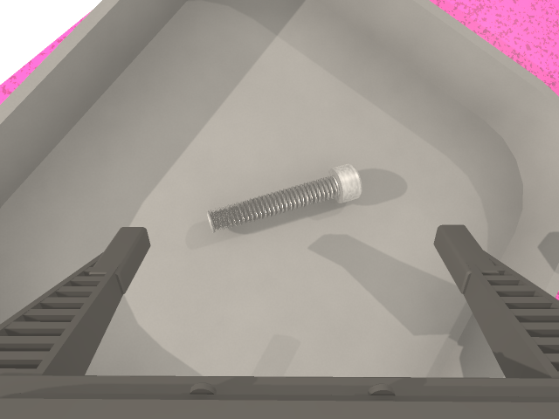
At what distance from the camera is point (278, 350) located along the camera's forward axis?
180 mm

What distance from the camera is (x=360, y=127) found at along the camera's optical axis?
0.205m

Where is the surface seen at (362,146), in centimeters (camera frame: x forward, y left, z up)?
(20.4, -4.6, 3.5)

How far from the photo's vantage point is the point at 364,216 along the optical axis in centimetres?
19.7

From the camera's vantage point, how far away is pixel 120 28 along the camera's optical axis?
0.170 meters

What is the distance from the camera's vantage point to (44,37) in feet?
3.769

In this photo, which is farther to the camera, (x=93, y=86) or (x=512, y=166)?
(x=512, y=166)

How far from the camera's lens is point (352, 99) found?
208 millimetres

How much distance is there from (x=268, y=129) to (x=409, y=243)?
98mm

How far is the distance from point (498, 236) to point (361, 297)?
0.286 ft

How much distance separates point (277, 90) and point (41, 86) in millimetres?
111

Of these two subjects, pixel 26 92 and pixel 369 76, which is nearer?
pixel 26 92

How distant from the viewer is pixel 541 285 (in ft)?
0.544

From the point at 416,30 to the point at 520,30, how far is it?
0.310 feet

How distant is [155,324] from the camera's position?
17.5cm

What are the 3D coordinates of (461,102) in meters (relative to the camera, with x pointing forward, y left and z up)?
(0.215, -0.107, 0.063)

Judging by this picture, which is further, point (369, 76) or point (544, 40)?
point (544, 40)

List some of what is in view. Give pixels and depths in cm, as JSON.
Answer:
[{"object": "tray", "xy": [259, 125], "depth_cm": 19.8}, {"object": "bolt", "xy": [311, 192], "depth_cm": 18.1}]
